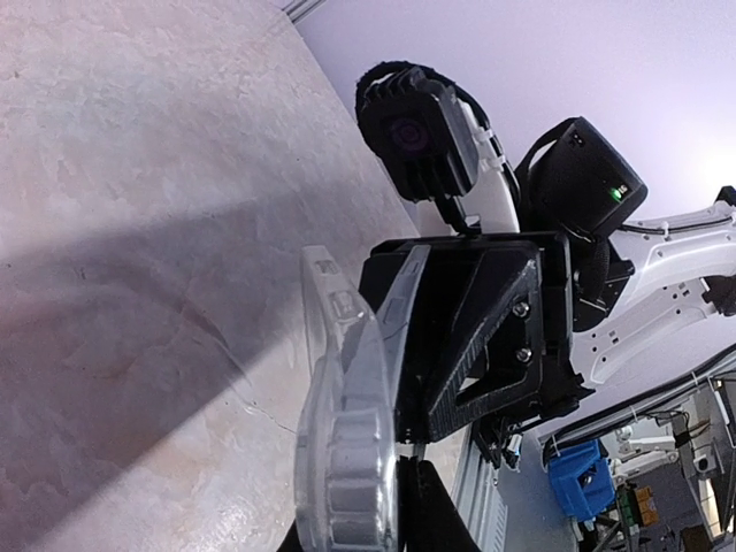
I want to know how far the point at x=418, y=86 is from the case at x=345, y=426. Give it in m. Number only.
0.120

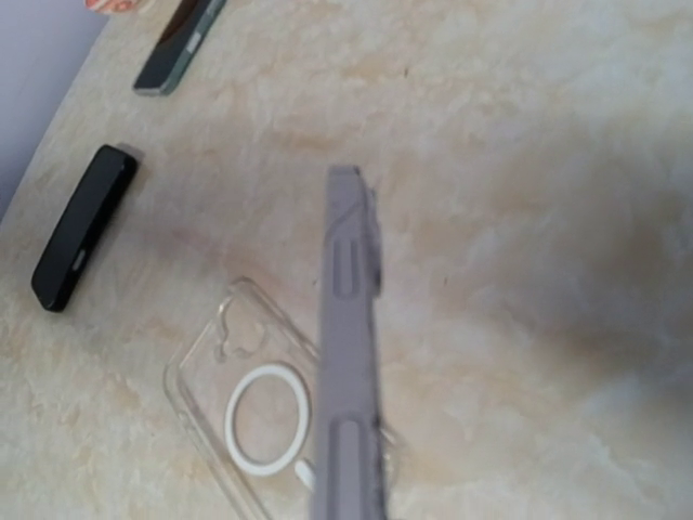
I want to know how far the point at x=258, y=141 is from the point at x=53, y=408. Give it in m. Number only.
0.262

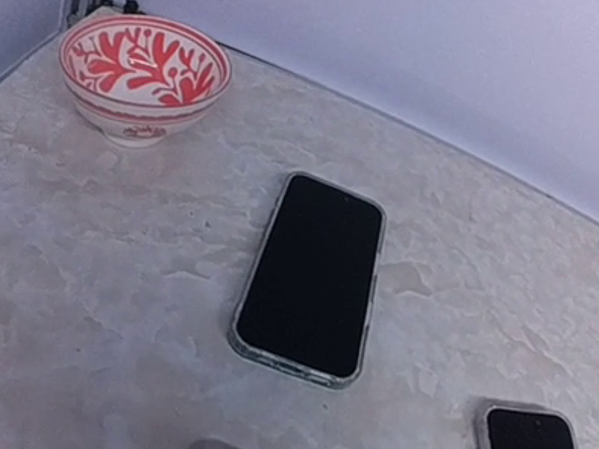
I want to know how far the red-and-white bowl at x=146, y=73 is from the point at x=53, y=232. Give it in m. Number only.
0.150

